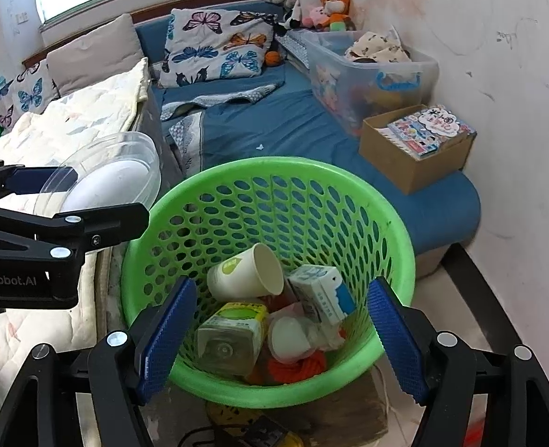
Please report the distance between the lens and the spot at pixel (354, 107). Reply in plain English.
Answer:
Maybe 30.0 inches.
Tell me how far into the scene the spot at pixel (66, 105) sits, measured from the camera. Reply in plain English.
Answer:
The spot at pixel (66, 105) sits about 18.5 inches away.
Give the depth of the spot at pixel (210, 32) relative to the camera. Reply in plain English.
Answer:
I'd estimate 48.8 inches.
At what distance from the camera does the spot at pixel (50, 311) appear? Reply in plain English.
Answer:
The depth is 7.0 inches.
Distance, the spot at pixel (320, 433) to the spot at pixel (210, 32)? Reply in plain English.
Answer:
Around 64.1 inches.
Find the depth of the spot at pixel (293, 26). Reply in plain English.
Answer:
Close to 48.2 inches.
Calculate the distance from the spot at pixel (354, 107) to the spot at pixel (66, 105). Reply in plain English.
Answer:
Close to 29.7 inches.
